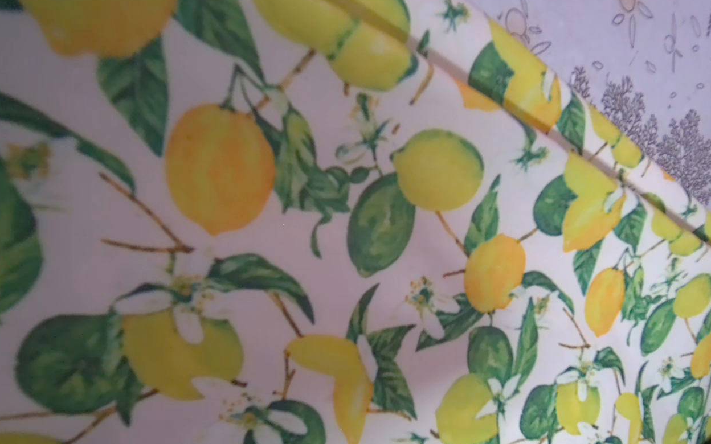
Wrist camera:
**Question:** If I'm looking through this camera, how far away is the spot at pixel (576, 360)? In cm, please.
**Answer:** 12.7

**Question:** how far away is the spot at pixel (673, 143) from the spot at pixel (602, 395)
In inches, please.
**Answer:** 4.4

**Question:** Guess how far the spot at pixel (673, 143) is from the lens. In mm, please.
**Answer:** 160

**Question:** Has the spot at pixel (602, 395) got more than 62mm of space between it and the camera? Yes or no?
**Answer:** Yes.

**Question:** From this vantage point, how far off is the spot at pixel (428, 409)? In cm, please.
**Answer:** 10.7

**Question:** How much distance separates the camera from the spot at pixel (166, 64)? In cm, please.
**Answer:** 8.5

